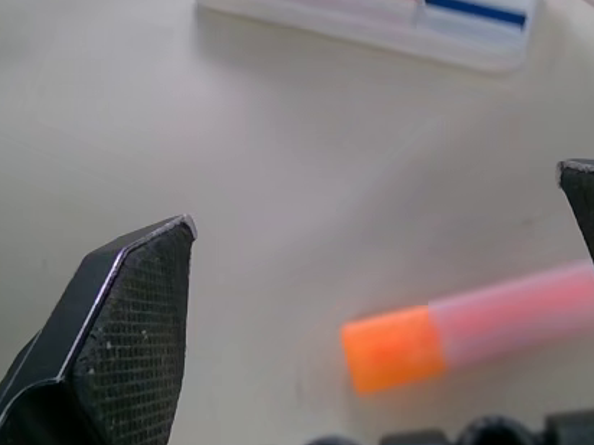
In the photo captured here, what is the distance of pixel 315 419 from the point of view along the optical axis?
21.3 centimetres

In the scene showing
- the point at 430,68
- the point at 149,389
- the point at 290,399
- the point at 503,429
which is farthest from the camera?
the point at 430,68

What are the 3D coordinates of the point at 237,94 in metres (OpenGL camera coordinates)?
(-0.031, 0.067, -0.294)

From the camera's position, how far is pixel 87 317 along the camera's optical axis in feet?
0.222

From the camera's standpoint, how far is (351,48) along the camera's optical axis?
309 millimetres

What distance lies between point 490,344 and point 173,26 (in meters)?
0.239

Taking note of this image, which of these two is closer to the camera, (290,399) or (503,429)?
(503,429)

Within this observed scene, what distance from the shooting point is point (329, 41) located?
0.312 meters

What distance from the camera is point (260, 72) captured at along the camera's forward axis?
301 millimetres

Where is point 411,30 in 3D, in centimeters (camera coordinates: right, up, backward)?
(6.5, 10.9, -31.3)

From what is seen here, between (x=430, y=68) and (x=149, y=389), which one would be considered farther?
(x=430, y=68)

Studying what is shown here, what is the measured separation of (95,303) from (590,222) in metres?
0.075

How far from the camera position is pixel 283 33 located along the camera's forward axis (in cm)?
31.6

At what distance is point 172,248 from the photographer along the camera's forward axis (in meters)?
0.094

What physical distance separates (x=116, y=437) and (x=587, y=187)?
0.253 feet

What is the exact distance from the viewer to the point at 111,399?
2.69 inches

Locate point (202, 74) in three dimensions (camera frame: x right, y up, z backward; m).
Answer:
(-0.050, 0.079, -0.302)

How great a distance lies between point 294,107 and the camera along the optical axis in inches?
11.38

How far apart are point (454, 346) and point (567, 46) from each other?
0.667 feet

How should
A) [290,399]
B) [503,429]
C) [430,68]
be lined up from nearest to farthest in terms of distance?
1. [503,429]
2. [290,399]
3. [430,68]

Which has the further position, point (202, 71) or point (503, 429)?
point (202, 71)

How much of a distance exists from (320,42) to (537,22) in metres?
0.131
